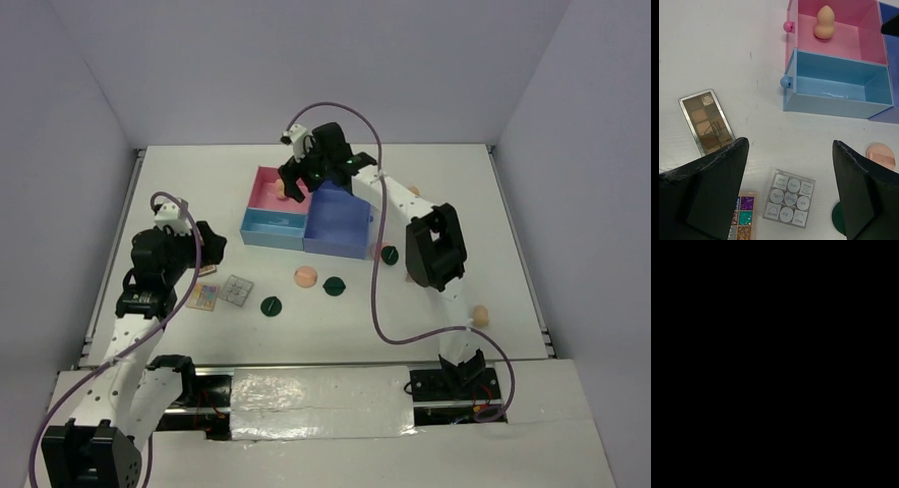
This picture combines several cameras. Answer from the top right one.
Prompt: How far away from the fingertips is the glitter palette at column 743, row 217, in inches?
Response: 7.0

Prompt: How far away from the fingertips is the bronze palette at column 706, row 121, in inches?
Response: 7.6

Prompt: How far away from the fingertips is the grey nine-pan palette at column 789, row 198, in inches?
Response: 6.6

